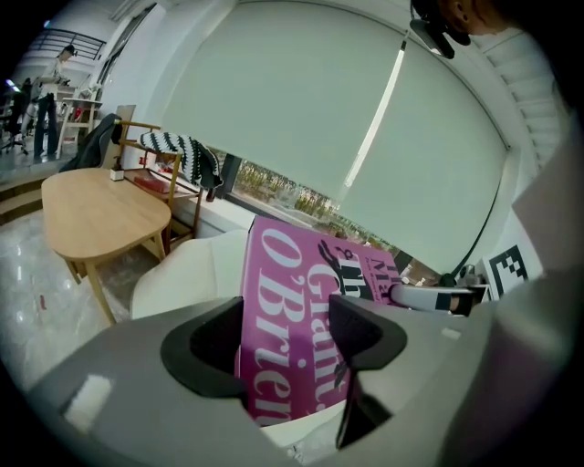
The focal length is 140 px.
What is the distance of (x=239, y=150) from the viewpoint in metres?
0.862

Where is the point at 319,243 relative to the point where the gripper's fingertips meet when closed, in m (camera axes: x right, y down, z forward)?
(0.020, -0.041, 0.008)

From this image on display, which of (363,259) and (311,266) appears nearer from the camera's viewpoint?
(311,266)

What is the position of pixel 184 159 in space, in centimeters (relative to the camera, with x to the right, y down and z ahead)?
(-47.7, -32.6, 50.5)

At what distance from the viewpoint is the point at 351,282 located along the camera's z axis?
0.116m

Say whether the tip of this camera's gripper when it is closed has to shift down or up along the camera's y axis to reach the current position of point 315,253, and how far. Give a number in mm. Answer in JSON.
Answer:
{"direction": "up", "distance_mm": 34}

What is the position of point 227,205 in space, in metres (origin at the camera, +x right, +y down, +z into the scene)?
(-0.465, -0.185, 1.002)

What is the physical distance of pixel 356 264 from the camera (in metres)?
0.125

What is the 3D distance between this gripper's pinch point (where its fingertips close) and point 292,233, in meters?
0.050

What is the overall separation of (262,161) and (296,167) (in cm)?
23.4

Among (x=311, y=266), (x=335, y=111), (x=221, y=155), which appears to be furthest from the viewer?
(x=221, y=155)

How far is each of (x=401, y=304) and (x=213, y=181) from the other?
0.930 m

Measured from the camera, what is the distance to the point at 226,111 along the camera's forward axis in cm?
77.6

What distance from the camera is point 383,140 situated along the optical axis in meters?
0.698

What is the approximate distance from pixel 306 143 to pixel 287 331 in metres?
0.950

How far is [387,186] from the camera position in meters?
0.785

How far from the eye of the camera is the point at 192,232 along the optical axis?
34.79 inches

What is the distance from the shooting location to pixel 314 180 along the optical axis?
0.859 metres

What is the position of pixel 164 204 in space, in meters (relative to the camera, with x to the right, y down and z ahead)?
(-0.583, -0.118, 0.516)

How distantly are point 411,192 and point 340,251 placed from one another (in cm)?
108.2

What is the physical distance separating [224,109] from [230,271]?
1118 mm

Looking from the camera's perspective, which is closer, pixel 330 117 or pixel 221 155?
pixel 330 117

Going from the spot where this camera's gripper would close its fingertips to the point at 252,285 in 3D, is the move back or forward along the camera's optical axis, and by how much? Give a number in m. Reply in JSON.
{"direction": "back", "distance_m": 0.027}

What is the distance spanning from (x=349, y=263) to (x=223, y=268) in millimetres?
611

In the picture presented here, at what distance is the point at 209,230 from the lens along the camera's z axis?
0.879m

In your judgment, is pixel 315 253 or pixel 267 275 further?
pixel 315 253

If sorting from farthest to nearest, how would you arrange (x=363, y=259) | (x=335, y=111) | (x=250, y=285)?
(x=335, y=111) > (x=363, y=259) > (x=250, y=285)
